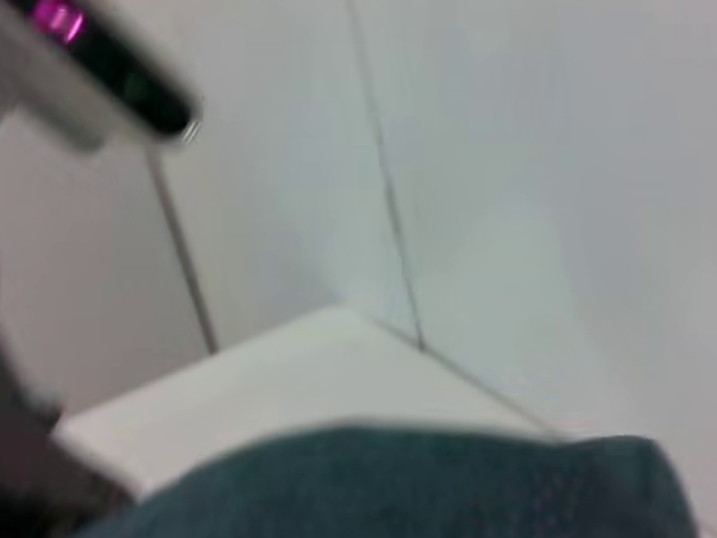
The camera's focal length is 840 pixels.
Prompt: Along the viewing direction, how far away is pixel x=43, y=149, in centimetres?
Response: Looks like 123.1 cm.

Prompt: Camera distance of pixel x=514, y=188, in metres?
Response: 0.519 m or so.

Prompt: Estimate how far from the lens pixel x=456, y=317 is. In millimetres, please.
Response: I'd estimate 654 mm.

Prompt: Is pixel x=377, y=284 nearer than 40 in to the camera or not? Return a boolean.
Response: True

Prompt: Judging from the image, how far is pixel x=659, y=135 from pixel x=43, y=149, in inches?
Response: Straight line: 40.3 in.

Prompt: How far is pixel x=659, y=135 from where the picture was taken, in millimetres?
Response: The camera is 404 mm from pixel x=659, y=135.

